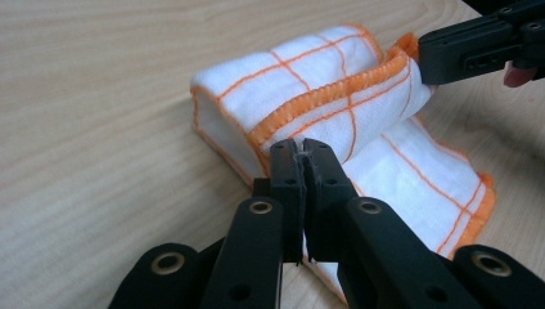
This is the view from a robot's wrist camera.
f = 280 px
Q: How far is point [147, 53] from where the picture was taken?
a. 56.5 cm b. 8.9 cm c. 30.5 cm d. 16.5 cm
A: d
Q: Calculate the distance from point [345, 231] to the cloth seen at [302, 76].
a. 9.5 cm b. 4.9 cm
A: a
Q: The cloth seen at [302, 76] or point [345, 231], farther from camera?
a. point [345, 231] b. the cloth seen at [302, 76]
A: b
